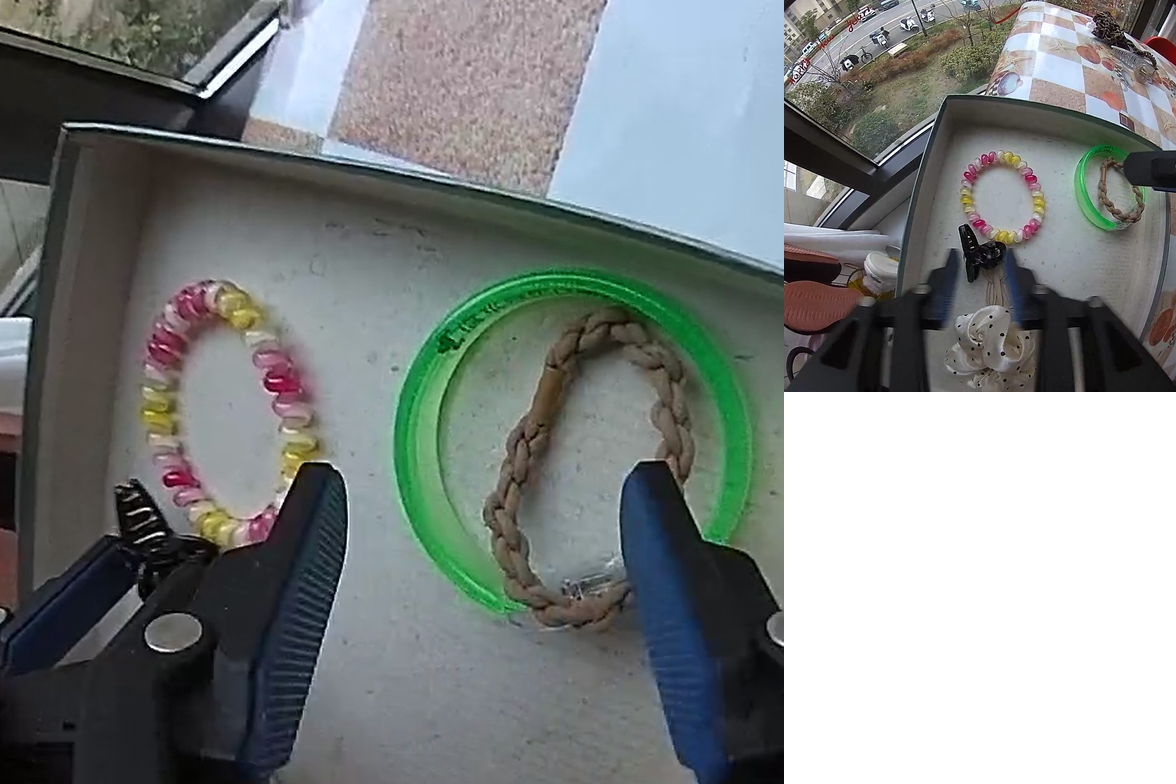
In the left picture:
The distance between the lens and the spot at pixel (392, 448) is 7 in.
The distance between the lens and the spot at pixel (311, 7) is 8 in.
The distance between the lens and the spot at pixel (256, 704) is 3 in.
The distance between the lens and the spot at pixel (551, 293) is 6 in.
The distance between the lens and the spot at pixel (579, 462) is 6 in.
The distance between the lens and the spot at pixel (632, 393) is 6 in.
